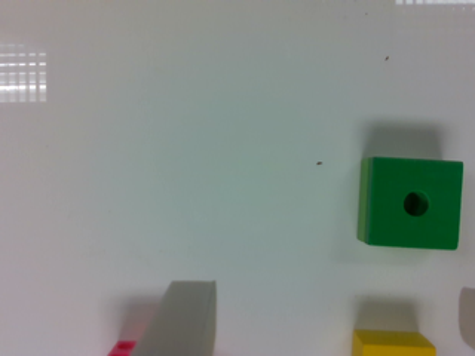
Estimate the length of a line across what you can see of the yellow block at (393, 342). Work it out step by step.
Real span ≈ 5.1 cm
Opposite edges: (352, 342), (429, 342)
Span in pixels = 429 - 352 = 77 px
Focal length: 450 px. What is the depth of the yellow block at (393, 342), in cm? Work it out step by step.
Depth = focal length * real span / span in pixels = 450 * 5.1 / 77 = 29.8 cm
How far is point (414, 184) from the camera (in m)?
0.306
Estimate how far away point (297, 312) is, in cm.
33.3
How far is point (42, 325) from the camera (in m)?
0.332
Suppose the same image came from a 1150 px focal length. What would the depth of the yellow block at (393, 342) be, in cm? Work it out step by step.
Depth = focal length * real span / span in pixels = 1150 * 5.1 / 77 = 76.2 cm
